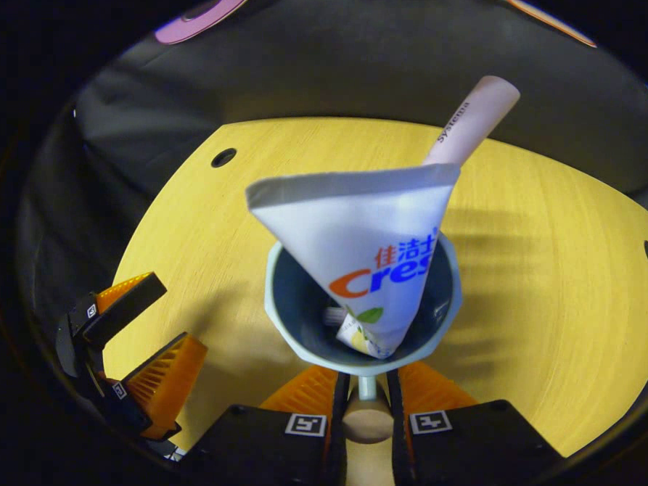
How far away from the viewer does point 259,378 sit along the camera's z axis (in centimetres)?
17.2

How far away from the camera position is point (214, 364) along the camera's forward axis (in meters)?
0.188

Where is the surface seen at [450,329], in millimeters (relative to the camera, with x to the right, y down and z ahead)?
(97, 78, 152)

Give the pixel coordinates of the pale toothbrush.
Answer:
(472, 122)

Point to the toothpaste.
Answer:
(353, 254)

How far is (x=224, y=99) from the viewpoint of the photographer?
0.367 metres

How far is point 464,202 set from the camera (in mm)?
203

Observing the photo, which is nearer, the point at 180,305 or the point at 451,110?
the point at 180,305

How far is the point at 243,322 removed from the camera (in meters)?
0.201

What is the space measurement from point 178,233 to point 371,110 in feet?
1.145

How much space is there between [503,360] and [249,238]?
277 millimetres

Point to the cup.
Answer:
(297, 314)

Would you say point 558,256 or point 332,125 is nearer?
point 558,256

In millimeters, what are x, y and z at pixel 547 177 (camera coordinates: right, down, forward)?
(286, -107, 188)

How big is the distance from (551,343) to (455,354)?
0.329 feet

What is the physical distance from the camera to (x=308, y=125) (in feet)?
1.073

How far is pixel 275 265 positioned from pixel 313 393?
0.226 feet

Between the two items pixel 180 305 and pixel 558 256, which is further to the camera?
pixel 180 305

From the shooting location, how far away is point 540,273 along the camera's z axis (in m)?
0.144

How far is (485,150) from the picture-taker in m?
0.231
